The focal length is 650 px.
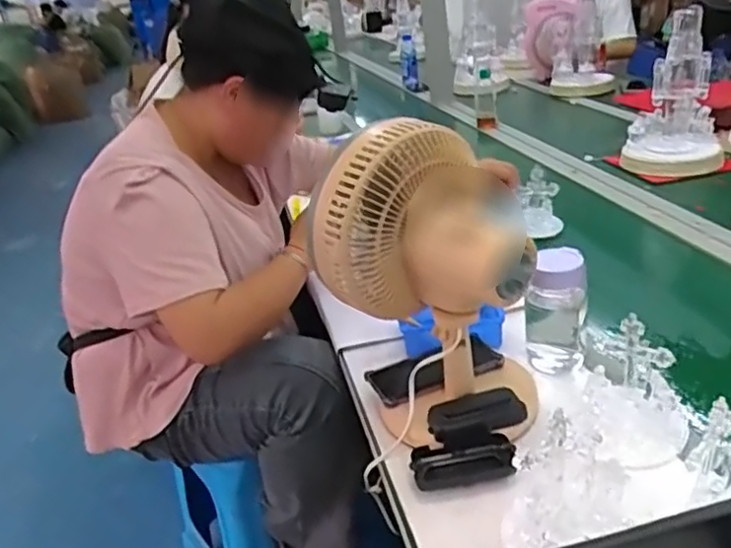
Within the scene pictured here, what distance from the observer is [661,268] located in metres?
1.594

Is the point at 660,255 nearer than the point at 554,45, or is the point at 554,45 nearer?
the point at 660,255

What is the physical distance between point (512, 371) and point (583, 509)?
0.242 metres

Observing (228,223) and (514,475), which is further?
(228,223)

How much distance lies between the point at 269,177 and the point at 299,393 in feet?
1.446

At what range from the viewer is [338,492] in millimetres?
1070

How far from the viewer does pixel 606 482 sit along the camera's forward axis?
0.602 meters

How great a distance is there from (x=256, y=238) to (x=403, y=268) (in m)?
0.453

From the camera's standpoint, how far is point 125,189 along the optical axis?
915 millimetres

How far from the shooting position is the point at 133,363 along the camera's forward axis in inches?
41.23

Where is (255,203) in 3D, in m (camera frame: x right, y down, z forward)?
(-0.203, -0.130, 1.195)

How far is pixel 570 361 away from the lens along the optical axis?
827mm

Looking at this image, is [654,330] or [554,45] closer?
[654,330]

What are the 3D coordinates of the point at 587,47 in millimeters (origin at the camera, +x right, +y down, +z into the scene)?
(781, -796, 2264)

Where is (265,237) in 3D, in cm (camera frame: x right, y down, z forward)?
(-17.5, -6.5, 113.5)

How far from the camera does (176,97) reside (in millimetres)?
1047

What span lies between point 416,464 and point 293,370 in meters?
0.322

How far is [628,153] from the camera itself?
1521 millimetres

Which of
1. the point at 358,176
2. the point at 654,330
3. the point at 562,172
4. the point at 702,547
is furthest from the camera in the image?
the point at 562,172

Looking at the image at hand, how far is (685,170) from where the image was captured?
1.500 meters

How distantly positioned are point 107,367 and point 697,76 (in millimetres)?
1358

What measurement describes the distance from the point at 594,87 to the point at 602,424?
182.6cm

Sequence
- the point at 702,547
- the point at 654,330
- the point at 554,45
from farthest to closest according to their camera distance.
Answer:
the point at 554,45 > the point at 654,330 > the point at 702,547
